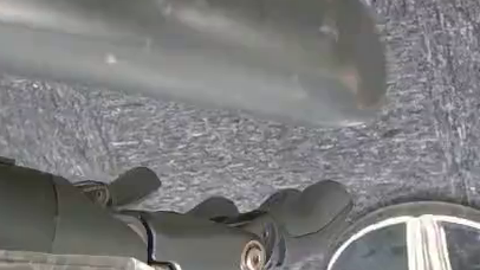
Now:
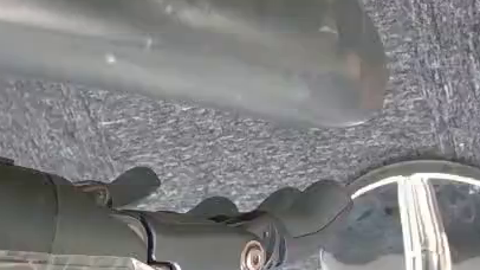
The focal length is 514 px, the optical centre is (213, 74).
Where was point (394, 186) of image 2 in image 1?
[402, 226]
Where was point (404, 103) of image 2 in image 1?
[416, 143]
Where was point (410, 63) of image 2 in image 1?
[424, 103]
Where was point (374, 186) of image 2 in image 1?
[381, 225]
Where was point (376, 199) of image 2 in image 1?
[383, 238]
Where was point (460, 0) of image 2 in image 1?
[477, 44]
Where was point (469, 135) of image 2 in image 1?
out of view
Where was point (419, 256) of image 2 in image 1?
out of view
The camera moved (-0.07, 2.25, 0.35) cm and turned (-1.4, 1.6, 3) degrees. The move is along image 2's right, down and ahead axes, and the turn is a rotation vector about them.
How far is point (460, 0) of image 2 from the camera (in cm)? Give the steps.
Match in image 1: (477, 44)
Lens distortion: small
Without the rotation = (477, 44) rotated by (1.4, -1.6, -3) degrees = (457, 19)
Shift in y = 19 - 0 = 19 px
Pixels from centre = 19 - 74 = -55 px
Depth = (focal length * move down - pixels from centre * move ahead) / shift = (514 * 2.25 - (-55) * 0.35) / 19 = (1156.5 - (-19.25)) / 19 = 1175.75 / 19 = 61.9 cm
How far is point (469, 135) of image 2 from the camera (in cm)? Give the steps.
Match in image 1: out of view, so can't triangulate
Estimated depth: about 68.3 cm
